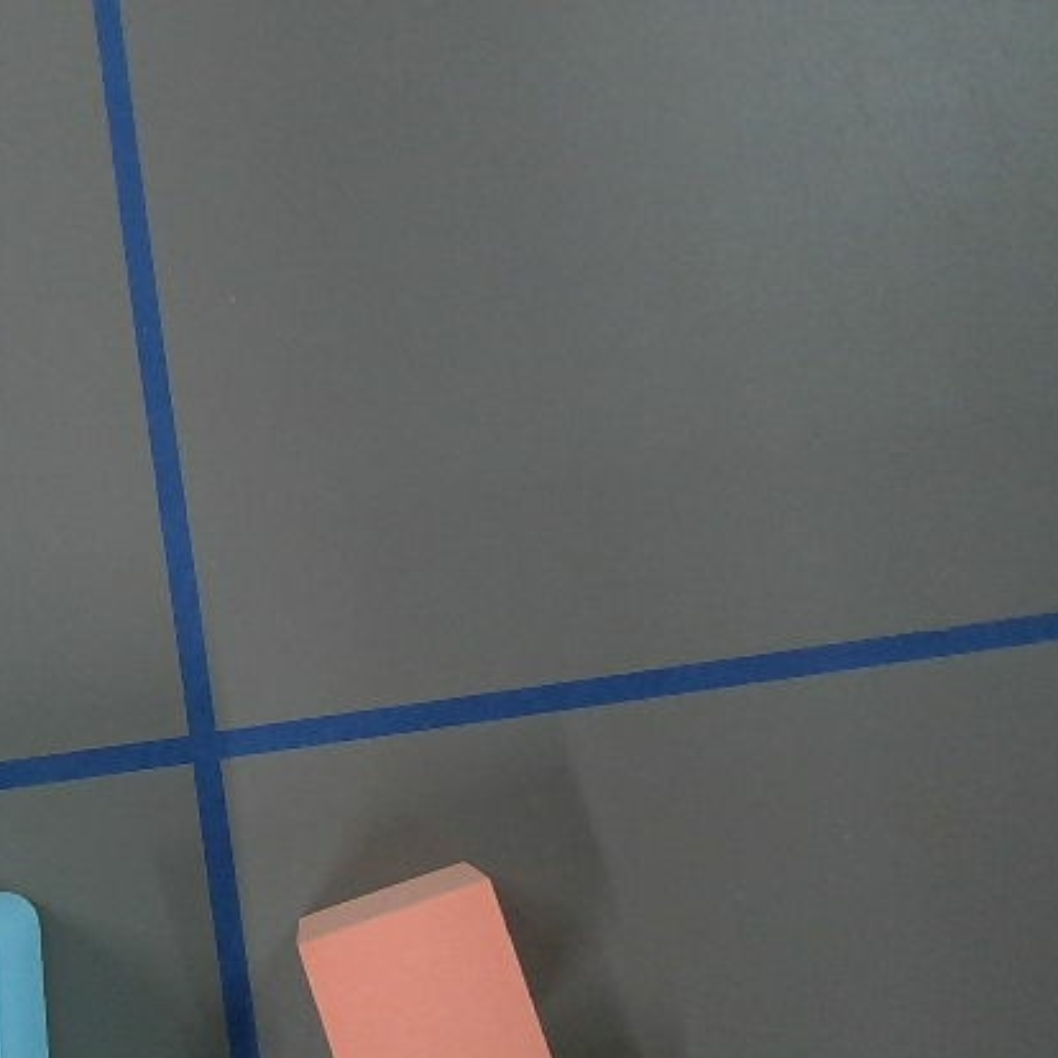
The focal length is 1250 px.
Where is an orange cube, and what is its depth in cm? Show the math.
Location: (433, 1028)
Opposite edges: (326, 1030), (517, 966)
Span in the image = √((517 - 326)² + (1030 - 966)²) = 201 px
Actual span ≈ 6.0 cm
Depth = focal length × actual span / span in the image = 1250 × 6.0 / 201 = 37.3 cm
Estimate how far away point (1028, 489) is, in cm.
45.1
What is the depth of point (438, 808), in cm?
43.8
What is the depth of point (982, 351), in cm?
45.8
